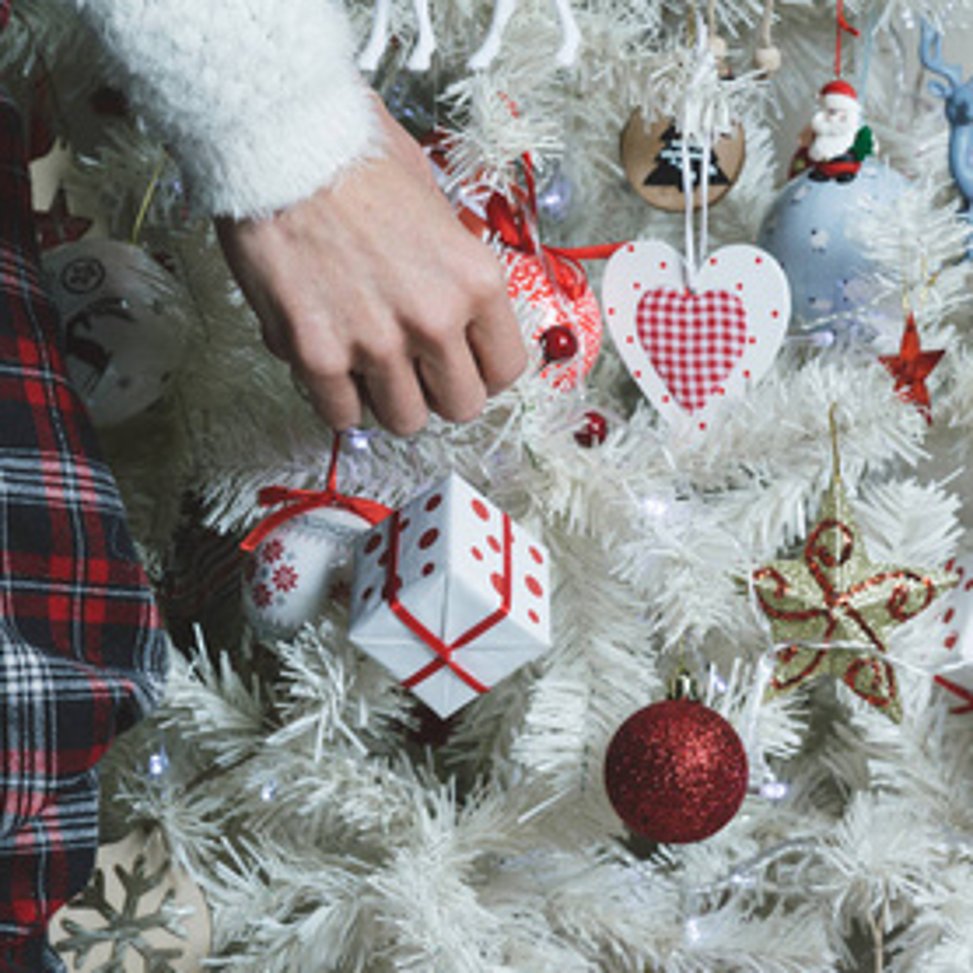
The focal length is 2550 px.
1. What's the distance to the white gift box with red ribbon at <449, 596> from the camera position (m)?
around 0.86 m
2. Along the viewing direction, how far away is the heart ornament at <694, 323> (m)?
around 0.95 m
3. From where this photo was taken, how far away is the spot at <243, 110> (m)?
around 0.71 m
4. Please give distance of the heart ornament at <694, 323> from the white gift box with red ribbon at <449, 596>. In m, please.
around 0.16 m
